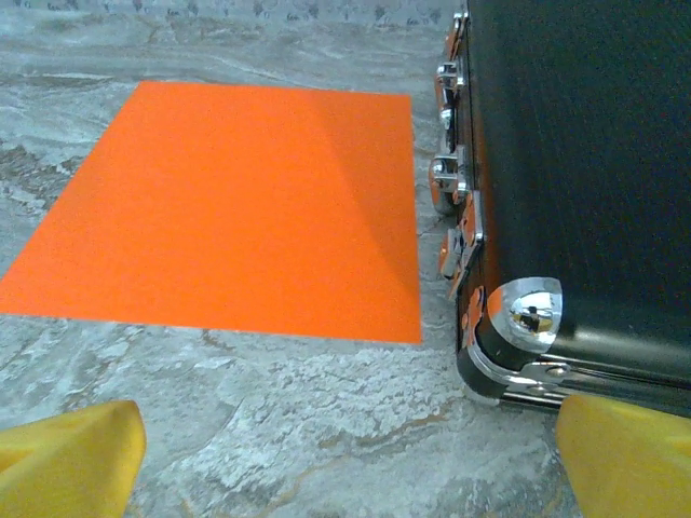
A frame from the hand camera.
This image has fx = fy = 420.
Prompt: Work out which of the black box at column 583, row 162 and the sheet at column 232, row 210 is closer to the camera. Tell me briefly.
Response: Should be the black box.

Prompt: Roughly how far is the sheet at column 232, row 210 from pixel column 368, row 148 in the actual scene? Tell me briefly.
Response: Close to 9.4 cm.

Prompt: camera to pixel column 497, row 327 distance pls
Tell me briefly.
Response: Roughly 12.0 cm.

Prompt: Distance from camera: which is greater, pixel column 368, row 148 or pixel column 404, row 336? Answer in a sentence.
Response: My answer is pixel column 368, row 148.

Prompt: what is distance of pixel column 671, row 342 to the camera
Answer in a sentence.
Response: It's roughly 11.2 cm from the lens.

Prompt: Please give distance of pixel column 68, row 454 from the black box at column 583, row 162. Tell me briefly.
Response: Roughly 17.2 cm.

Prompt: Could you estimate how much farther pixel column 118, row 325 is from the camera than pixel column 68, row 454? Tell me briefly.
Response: Around 11.3 cm deeper.

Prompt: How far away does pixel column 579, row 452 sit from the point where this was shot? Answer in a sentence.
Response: Its depth is about 8.7 cm.

